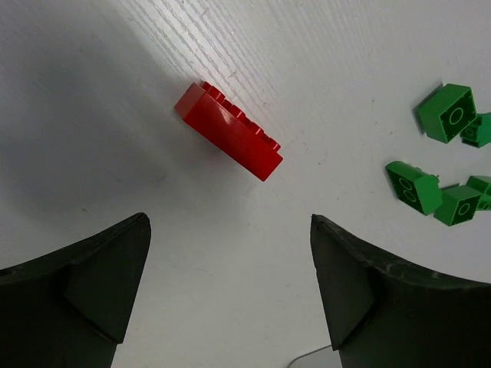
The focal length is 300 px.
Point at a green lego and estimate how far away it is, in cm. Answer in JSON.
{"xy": [416, 188], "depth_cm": 24.0}
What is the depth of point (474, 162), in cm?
30.0
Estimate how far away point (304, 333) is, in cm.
33.5
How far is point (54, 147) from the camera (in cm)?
16.9
